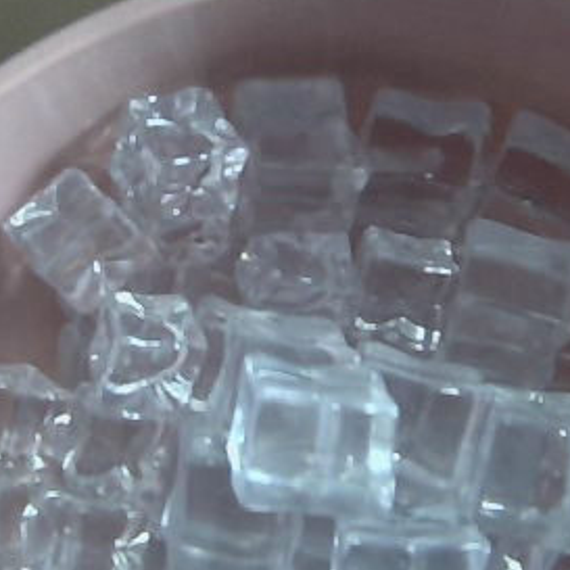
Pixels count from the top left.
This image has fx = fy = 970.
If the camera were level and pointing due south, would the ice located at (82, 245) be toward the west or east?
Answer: east
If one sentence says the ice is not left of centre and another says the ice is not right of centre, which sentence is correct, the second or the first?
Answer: the second
